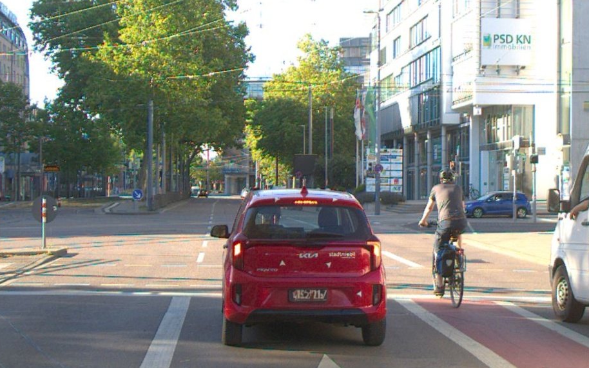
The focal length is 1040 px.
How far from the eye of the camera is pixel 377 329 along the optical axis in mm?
10144

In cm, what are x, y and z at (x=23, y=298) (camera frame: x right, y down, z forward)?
(-358, 145, 1395)

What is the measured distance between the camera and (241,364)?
8.96 metres

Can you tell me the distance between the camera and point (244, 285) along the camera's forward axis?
9.66 meters

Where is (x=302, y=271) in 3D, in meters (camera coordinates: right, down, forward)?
(0.08, 0.79, 9.87)

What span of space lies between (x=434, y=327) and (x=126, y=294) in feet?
16.6

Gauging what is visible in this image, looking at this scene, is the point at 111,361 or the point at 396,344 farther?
the point at 396,344

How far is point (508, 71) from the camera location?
71.5m

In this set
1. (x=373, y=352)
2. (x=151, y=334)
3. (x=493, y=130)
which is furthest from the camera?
(x=493, y=130)

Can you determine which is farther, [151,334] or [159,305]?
[159,305]

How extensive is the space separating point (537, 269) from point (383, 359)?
1200cm

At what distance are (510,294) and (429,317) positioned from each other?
10.6ft

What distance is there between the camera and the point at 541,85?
7167cm

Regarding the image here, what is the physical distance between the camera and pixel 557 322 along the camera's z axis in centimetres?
1221

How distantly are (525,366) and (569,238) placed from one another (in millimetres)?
3766

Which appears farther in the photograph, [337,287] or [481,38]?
[481,38]

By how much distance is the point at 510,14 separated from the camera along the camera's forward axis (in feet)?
234

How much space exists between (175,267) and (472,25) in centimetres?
5511

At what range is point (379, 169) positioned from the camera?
65.1 metres

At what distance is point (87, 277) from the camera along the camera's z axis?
56.3 ft

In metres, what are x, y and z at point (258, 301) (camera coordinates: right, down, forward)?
(-0.33, 1.05, 9.81)

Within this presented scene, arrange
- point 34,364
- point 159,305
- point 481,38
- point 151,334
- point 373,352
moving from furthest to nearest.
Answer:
point 481,38, point 159,305, point 151,334, point 373,352, point 34,364

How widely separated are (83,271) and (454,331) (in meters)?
9.04
